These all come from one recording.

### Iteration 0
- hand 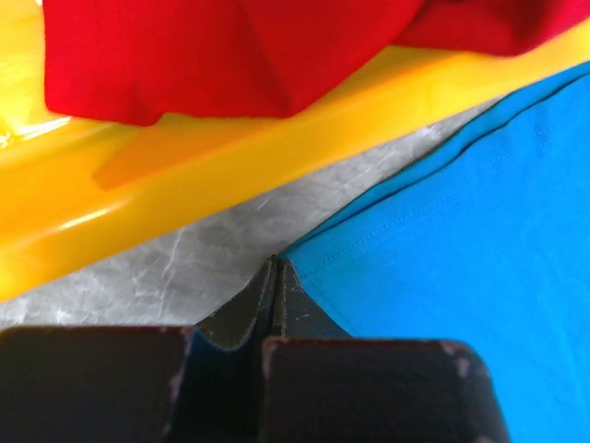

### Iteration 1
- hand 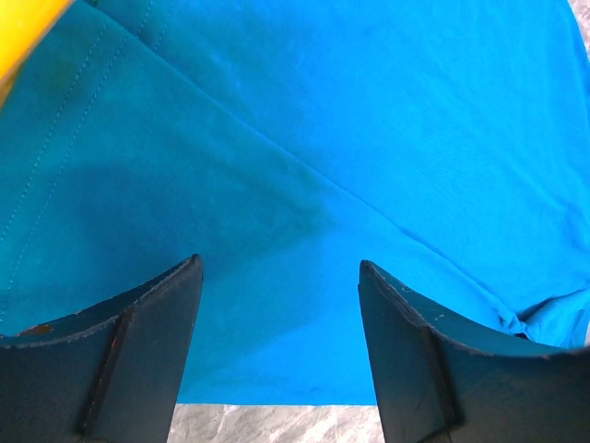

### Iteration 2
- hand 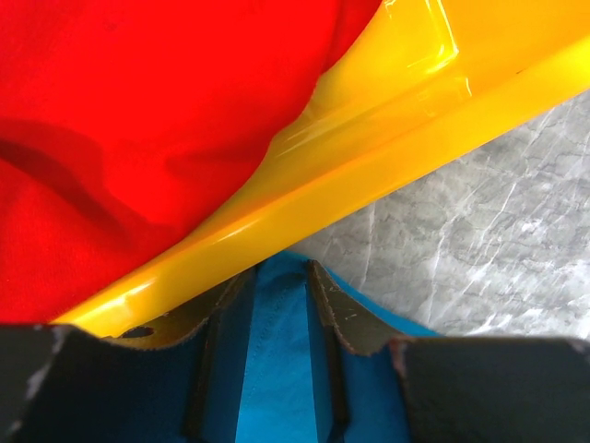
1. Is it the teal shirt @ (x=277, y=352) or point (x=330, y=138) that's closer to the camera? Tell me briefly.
It's point (x=330, y=138).
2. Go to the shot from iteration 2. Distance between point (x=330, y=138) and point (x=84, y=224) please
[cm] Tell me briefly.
Looks like 8.8 cm.
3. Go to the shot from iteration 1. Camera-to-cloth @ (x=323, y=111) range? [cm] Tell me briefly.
Around 17.6 cm.
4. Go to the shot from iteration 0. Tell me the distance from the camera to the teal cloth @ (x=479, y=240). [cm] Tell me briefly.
It's roughly 16.7 cm from the lens.
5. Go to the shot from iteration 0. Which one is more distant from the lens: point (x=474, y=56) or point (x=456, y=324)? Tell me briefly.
It's point (x=456, y=324).
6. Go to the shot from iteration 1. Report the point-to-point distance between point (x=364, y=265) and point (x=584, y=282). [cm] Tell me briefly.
Around 42.3 cm, point to point.
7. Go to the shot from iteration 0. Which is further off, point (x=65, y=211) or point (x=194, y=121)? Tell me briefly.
point (x=194, y=121)
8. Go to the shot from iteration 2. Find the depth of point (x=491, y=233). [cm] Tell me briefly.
It's 16.2 cm away.
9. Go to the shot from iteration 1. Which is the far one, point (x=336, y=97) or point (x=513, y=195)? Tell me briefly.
Point (x=513, y=195) lies farther out.
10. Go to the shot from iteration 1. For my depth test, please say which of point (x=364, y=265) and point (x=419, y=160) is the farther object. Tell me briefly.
Point (x=419, y=160) is further.
